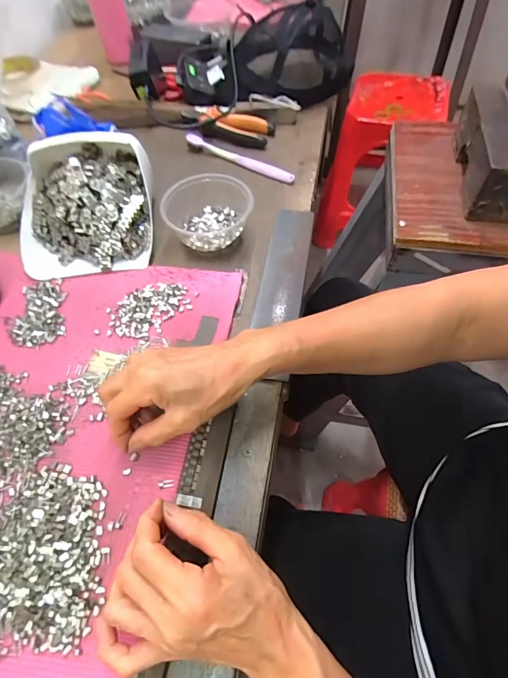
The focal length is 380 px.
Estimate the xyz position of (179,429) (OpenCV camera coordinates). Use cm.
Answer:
(-5.7, 7.0, 29.1)

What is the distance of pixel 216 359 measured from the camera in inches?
11.56

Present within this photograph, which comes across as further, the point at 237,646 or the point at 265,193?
the point at 265,193

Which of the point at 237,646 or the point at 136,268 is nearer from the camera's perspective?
the point at 237,646

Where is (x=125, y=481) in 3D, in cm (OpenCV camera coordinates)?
(-11.0, 12.2, 32.2)

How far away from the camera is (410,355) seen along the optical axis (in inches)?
13.43

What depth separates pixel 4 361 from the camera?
0.391 m

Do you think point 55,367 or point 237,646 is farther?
point 55,367

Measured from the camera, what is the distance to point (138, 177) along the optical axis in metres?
0.502

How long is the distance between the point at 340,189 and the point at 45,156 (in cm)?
99.1

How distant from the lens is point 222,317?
0.412m

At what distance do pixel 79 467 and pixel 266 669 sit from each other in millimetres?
210

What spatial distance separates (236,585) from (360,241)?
0.799 m

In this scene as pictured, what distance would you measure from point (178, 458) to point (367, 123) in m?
1.127

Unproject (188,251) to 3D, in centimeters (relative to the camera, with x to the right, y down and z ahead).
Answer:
(-8.1, -10.7, 47.3)

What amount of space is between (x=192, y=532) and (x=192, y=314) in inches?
8.82

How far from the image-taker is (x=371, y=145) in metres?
1.131

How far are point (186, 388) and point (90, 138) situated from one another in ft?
1.209

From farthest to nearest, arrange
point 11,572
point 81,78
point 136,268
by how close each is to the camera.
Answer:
point 81,78, point 136,268, point 11,572

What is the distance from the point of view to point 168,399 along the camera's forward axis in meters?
0.283

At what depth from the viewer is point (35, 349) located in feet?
1.313

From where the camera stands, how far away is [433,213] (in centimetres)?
55.0

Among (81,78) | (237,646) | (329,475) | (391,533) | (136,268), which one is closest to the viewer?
(237,646)
